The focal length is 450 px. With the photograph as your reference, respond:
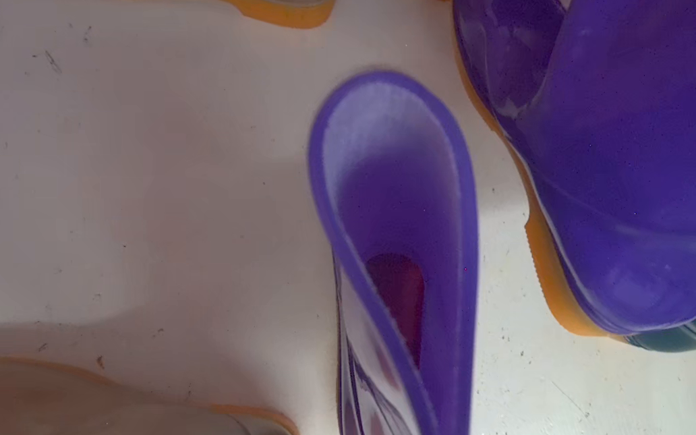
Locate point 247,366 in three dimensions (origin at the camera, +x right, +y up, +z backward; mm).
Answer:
(-67, -101, -340)

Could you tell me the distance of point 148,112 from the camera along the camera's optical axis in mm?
371

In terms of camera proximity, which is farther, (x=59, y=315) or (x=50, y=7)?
(x=50, y=7)

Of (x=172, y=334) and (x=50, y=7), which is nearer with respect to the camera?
(x=172, y=334)

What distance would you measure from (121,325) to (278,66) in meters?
0.208

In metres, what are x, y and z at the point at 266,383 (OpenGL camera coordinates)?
(-0.055, -0.112, -0.338)

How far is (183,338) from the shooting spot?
1.124 ft

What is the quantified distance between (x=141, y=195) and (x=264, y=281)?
0.101 metres

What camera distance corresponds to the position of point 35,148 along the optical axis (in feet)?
1.195

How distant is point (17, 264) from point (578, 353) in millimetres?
411

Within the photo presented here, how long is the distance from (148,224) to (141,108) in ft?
0.259

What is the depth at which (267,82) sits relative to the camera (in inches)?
14.88

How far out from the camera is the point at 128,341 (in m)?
0.342

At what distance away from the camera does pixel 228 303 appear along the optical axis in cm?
34.8

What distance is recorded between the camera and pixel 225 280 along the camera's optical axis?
1.149 ft

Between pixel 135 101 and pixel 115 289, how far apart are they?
0.414 feet

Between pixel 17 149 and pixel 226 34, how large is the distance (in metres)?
0.157

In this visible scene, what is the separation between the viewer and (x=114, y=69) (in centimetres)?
37.6

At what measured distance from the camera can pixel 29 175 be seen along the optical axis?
361 millimetres

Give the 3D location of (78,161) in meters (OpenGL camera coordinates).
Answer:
(-0.178, 0.034, -0.363)
